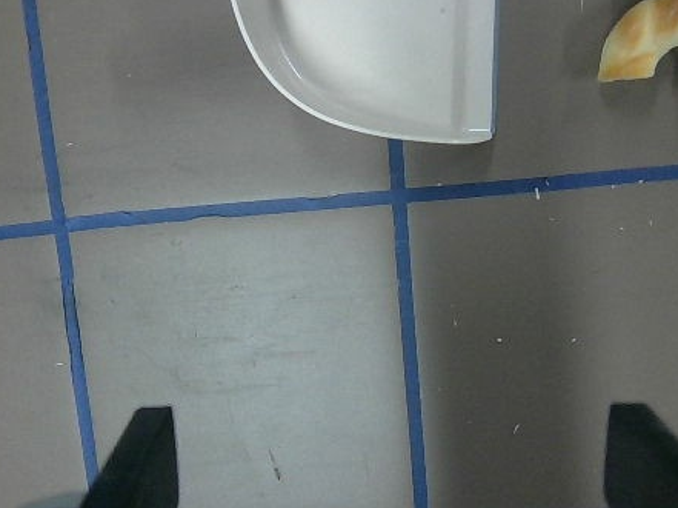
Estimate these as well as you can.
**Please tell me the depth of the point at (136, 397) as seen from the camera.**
about 52.2 cm

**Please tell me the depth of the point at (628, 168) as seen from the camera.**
about 47.1 cm

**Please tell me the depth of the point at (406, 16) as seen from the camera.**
about 46.4 cm

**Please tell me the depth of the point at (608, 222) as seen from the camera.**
about 47.8 cm

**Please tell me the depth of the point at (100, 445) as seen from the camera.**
about 53.0 cm

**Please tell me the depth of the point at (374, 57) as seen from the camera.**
about 46.9 cm

